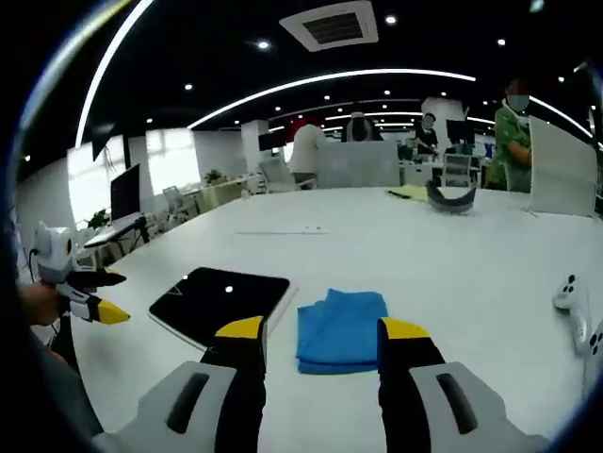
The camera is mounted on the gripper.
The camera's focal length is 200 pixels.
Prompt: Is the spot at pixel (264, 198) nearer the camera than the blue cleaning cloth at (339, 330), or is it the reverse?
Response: blue cleaning cloth at (339, 330)

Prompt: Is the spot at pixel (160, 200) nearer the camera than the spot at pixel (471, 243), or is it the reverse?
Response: spot at pixel (471, 243)

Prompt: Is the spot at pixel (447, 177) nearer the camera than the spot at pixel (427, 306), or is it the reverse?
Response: spot at pixel (427, 306)

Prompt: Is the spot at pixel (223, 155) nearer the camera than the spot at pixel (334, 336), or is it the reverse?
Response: spot at pixel (334, 336)

